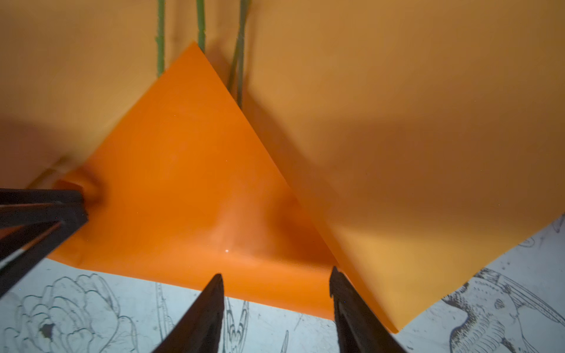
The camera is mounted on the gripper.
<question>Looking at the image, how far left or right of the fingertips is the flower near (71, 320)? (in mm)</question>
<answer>Left by 188 millimeters.</answer>
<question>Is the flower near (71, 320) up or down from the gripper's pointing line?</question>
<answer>Down.</answer>
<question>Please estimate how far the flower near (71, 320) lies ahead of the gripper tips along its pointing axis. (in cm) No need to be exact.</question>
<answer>5 centimeters.</answer>
